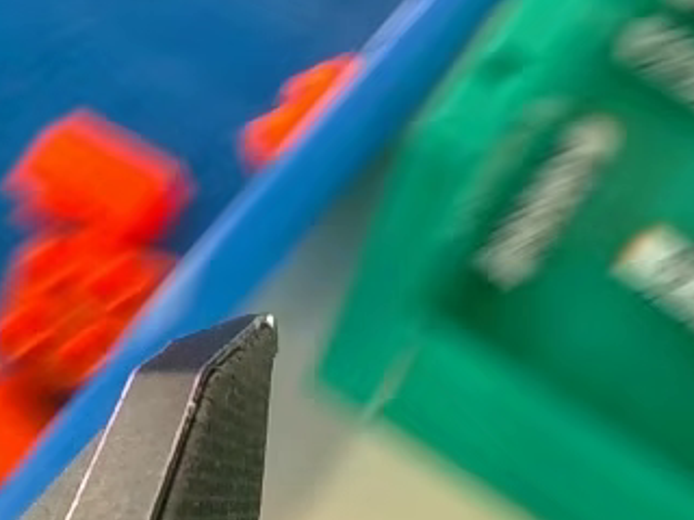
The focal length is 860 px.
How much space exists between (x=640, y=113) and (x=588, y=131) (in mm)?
17

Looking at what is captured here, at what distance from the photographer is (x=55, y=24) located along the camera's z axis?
24.0 centimetres

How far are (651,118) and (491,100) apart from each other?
10.1 cm

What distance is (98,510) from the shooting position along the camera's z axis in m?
0.064

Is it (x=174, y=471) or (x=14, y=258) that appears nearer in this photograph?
(x=174, y=471)

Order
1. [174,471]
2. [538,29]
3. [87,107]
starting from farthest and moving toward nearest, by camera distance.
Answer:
[87,107], [538,29], [174,471]

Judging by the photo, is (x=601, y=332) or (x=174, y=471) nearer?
(x=174, y=471)

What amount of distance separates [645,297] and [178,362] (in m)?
0.168

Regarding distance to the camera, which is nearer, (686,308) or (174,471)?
(174,471)

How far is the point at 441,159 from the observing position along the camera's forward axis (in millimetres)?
157

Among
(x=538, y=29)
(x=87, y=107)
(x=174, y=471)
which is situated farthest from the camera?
(x=87, y=107)

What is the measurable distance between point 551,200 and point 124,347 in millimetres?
127

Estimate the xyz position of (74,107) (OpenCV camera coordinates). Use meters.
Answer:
(-0.071, -0.040, 0.228)

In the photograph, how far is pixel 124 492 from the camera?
65mm

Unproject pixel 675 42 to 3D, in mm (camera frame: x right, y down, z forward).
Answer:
(96, -64, 248)

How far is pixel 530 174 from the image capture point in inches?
9.03

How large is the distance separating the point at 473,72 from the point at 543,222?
76 millimetres

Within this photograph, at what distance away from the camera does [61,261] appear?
196 millimetres

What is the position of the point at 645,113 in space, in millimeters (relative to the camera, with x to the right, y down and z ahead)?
(84, -41, 241)

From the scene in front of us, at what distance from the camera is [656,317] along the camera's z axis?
8.59 inches

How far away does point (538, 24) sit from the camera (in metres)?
0.167

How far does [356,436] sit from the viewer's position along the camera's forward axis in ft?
0.638

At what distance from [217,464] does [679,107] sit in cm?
20.7
